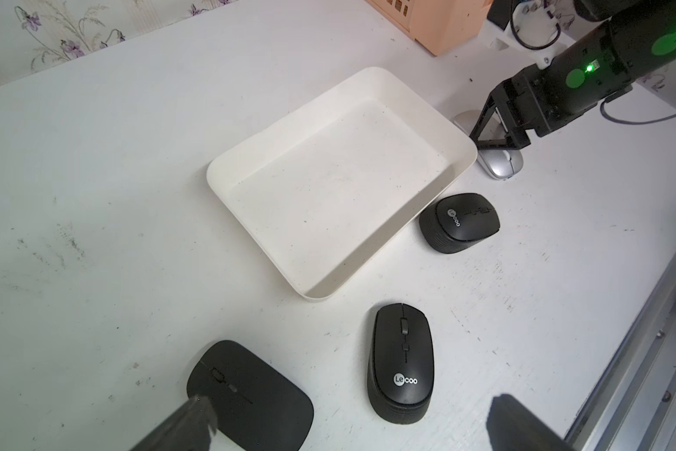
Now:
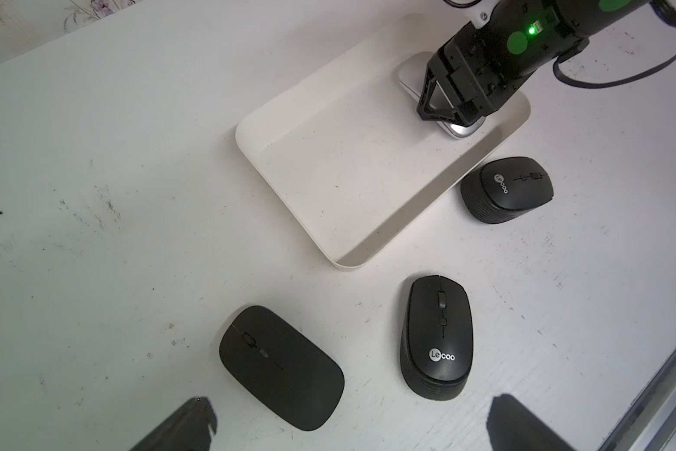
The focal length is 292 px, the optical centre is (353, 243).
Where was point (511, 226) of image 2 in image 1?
[465, 255]
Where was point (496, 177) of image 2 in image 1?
[449, 212]
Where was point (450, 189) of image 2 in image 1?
[410, 222]
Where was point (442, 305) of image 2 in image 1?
[405, 331]
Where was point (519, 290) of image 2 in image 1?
[474, 314]
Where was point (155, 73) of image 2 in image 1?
[126, 113]
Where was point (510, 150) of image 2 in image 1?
[461, 187]
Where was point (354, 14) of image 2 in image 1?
[320, 64]
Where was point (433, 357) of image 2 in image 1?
[397, 382]
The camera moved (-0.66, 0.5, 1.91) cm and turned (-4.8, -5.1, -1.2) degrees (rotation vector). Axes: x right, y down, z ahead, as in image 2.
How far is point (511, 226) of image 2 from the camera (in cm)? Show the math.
In image 1: (465, 255)
Lens distortion: small
With the camera's turn undone = (465, 255) rotated by (4.8, 5.1, 1.2) degrees = (496, 233)
Parallax in x = 496 - 511 = -15 px
Pixels from centre = 496 - 353 = 143 px
Depth = (focal length * move right - pixels from centre * move ahead) / parallax = (292 * (-0.66) - 143 * 1.91) / (-15) = (-192.72 - 273.13) / (-15) = -465.85 / (-15) = 31.1 cm
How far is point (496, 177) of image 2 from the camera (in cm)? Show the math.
In image 1: (449, 212)
Lens distortion: small
With the camera's turn undone = (449, 212) rotated by (4.8, 5.1, 1.2) degrees = (481, 188)
Parallax in x = 481 - 496 = -15 px
Pixels from centre = 481 - 353 = 128 px
Depth = (focal length * move right - pixels from centre * move ahead) / parallax = (292 * (-0.66) - 128 * 1.91) / (-15) = (-192.72 - 244.48) / (-15) = -437.2 / (-15) = 29.1 cm
